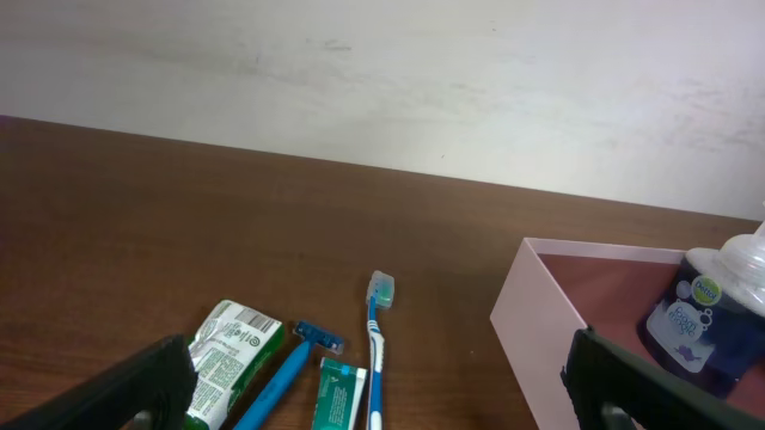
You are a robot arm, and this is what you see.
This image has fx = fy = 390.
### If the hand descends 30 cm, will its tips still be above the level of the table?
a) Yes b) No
b) No

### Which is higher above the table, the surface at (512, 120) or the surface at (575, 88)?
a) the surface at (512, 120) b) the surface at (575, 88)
b) the surface at (575, 88)

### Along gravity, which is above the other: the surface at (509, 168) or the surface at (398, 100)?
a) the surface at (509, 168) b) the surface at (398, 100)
b) the surface at (398, 100)

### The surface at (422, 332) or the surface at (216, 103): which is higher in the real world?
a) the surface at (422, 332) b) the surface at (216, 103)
b) the surface at (216, 103)

